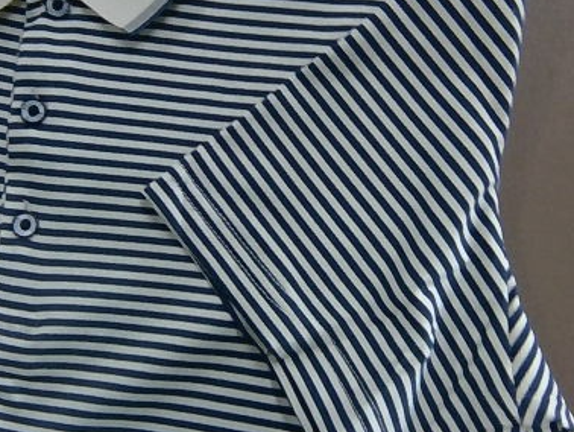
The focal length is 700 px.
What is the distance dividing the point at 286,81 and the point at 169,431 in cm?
15.4

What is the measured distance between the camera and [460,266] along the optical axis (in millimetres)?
284

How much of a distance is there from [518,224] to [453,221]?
0.101ft

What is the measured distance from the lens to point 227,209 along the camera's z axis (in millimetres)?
293

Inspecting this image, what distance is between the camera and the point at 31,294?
294mm

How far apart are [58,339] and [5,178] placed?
7.4 cm

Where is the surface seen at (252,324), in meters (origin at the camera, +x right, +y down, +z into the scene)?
(-0.014, 0.044, 0.285)

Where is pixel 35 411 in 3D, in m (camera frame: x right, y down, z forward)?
(-0.107, 0.083, 0.293)

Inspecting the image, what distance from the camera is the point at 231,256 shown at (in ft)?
0.952

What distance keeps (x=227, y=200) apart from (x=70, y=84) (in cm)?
8.5

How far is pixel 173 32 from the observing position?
303mm

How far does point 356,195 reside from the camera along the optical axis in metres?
0.290

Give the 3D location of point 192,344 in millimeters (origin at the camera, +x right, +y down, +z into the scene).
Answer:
(-39, 53, 288)

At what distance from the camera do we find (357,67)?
0.296 metres

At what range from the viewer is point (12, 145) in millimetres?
294

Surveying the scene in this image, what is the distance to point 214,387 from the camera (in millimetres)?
291

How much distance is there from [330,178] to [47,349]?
0.139 meters

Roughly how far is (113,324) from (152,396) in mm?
34
